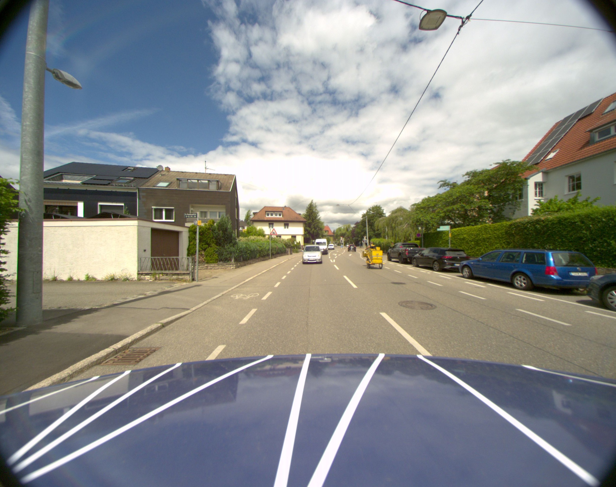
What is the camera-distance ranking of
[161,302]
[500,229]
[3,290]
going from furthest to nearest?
[500,229] > [161,302] > [3,290]

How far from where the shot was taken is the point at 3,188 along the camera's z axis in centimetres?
364

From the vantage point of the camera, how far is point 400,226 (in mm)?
29319

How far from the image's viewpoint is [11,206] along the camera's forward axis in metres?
3.77

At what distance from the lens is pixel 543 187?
1836cm

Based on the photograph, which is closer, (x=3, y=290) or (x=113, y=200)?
(x=3, y=290)

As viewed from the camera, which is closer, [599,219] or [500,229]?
[599,219]

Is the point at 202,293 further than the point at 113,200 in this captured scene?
No

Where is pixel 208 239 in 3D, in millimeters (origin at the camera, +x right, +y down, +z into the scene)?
(-6245, -404, 13348)

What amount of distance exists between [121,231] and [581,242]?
19.4 metres

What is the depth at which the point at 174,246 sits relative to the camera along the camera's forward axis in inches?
477

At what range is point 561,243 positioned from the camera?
9.71 metres

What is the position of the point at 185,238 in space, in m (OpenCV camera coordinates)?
(-7.30, -0.41, 12.72)

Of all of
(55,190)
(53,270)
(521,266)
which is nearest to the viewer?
(521,266)

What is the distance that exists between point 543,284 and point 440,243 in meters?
13.3

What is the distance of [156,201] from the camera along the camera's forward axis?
20.3 metres

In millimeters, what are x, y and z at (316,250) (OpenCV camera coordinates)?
(712, 461, 20417)

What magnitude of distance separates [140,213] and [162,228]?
41.2 ft

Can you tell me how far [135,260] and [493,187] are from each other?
78.3ft

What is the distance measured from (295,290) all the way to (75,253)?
968 cm

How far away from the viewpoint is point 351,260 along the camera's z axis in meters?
21.6

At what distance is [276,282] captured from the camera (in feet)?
32.7

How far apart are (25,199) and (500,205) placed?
79.9 ft
